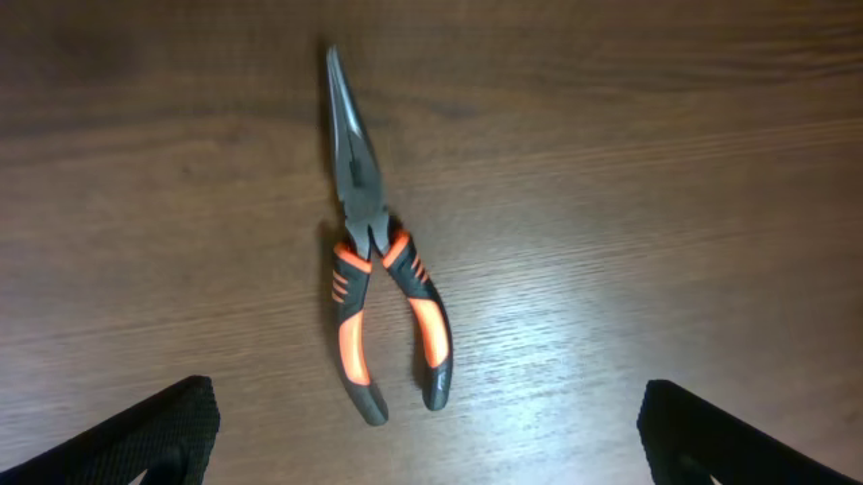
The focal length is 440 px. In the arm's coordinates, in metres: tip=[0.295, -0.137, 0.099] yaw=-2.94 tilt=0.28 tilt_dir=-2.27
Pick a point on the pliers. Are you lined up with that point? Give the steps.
Pliers: pixel (372, 227)
Where the gripper would land: (379, 268)
Error right in the picture ≈ -0.002 m
Error up in the picture ≈ 0.018 m
Picture right, in the arm's axes = (cos(yaw), sin(yaw)) = (cos(-2.94), sin(-2.94)) = (-0.980, -0.200)
Picture up, in the arm's axes = (-sin(yaw), cos(yaw)) = (0.200, -0.980)
Move = error right · picture right + error up · picture up = -0.002 · (-0.980, -0.200) + 0.018 · (0.200, -0.980) = (0.006, -0.017) m
New position = tip + move = (0.295, -0.137) + (0.006, -0.017) = (0.301, -0.154) m
Distance to move = √(0.006² + (-0.017)²) = 0.018 m
Lined up (within 0.02 m)? 0.018 < 0.02, so yes
